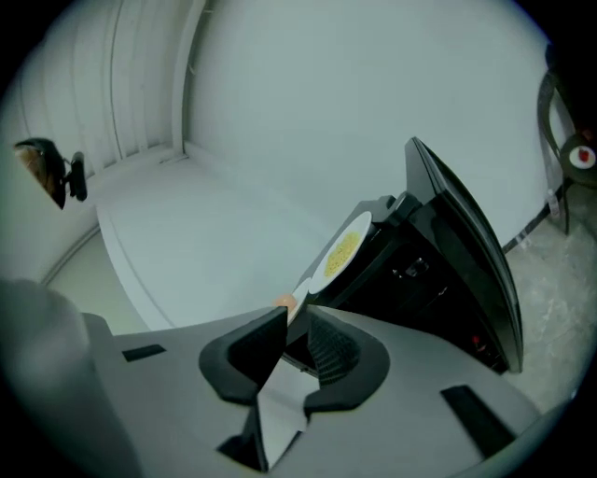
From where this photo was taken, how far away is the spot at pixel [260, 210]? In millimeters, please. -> 1077 millimeters
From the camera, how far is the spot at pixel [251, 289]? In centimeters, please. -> 71.3 centimeters
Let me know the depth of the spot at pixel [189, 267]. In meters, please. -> 0.651 meters
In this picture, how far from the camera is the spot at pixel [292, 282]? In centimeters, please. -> 82.3 centimeters
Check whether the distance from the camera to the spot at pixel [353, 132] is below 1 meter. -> yes
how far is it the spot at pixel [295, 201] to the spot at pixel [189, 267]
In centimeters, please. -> 75.2 centimeters
